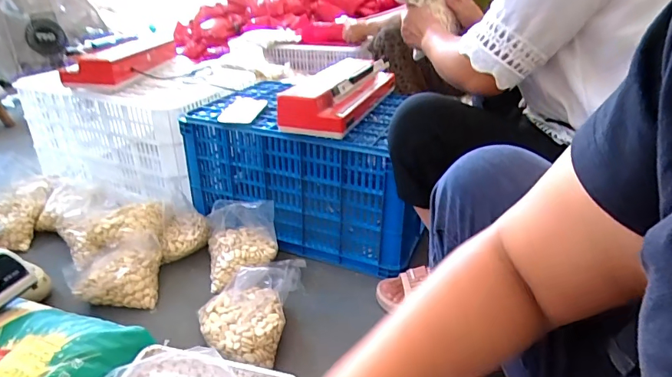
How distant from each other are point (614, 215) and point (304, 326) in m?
0.666

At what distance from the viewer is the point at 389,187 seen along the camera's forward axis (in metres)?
0.869

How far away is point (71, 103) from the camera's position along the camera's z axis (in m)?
1.132

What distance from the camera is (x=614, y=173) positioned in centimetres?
23.4

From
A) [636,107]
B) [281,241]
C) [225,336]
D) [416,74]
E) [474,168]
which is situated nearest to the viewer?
[636,107]

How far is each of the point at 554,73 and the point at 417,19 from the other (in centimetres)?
32.7

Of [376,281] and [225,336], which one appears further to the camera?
[376,281]

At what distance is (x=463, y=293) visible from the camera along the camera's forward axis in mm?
334

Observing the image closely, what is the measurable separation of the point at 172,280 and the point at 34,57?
1.822 metres

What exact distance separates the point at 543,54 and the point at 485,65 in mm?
83

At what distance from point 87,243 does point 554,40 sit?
0.992 m

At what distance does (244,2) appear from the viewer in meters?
2.297

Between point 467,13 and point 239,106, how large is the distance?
0.599 m

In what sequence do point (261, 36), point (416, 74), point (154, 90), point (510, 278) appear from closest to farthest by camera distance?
1. point (510, 278)
2. point (154, 90)
3. point (416, 74)
4. point (261, 36)

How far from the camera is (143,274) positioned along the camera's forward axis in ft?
2.901

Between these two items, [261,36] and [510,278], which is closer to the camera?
[510,278]

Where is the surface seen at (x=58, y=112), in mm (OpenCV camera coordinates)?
(-748, -206, 1163)

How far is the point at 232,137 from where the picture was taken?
3.203ft

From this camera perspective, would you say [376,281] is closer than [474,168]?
No

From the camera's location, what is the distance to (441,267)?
364 millimetres

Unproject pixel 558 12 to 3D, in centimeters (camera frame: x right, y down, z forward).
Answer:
(30.8, -24.4, 59.8)

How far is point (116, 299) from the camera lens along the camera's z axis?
2.784 feet

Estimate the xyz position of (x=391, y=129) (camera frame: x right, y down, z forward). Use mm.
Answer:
(83, -88, 643)
